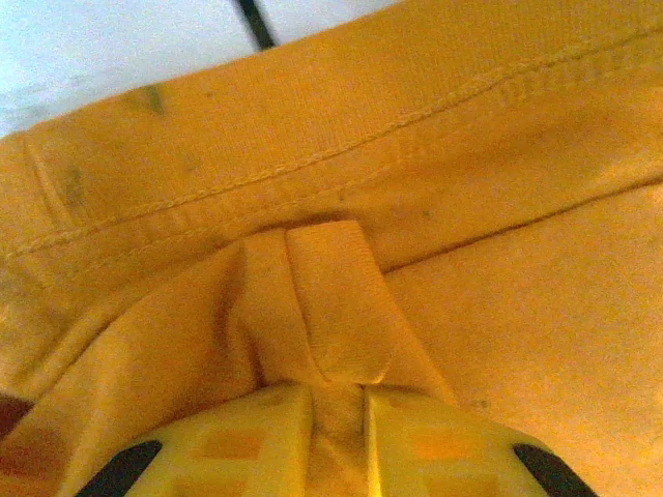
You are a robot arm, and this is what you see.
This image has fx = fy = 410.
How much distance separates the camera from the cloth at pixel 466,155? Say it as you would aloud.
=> nine centimetres
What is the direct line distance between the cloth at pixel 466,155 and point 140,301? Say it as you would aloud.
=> eight centimetres
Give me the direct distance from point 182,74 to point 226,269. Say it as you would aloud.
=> four centimetres
